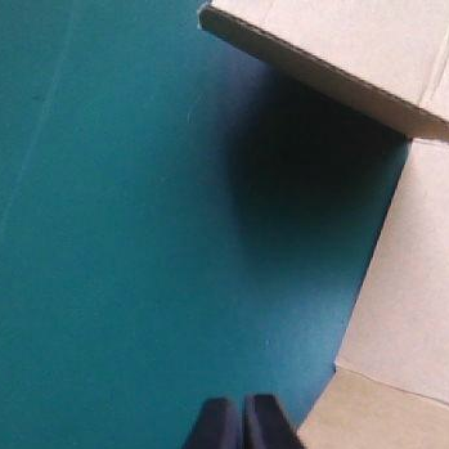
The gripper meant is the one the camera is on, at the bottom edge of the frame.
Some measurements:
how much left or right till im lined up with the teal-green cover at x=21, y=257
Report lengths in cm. left: 9
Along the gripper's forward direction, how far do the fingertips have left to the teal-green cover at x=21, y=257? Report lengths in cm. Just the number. 14
